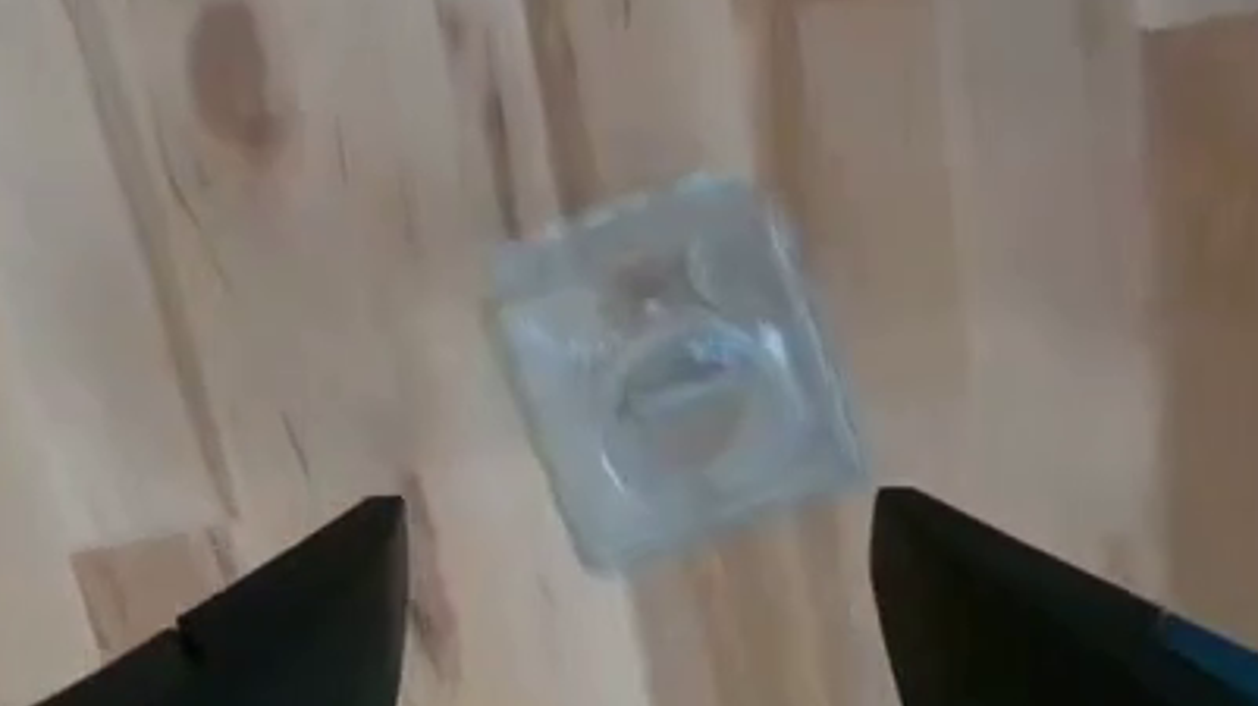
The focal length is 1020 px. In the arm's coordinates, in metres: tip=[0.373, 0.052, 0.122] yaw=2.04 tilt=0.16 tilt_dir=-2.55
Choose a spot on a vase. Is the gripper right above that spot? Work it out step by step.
Vase: pixel (676, 368)
Spot straight below the gripper: (603, 333)
Error right in the image ≈ 0.017 m
Error up in the image ≈ -0.009 m
Image right, in the arm's axes = (cos(yaw), sin(yaw)) = (cos(2.04), sin(2.04)) = (-0.452, 0.892)
Image up, in the arm's axes = (-sin(yaw), cos(yaw)) = (-0.892, -0.452)
Move = error right · image right + error up · image up = 0.017 · (-0.452, 0.892) + (-0.009) · (-0.892, -0.452) = (0.000, 0.019) m
New position = tip + move = (0.373, 0.052) + (0.000, 0.019) = (0.373, 0.071) m
Length of the move = √(0.000² + 0.019²) = 0.019 m
Lined up (within 0.02 m)? 0.019 < 0.02, so yes
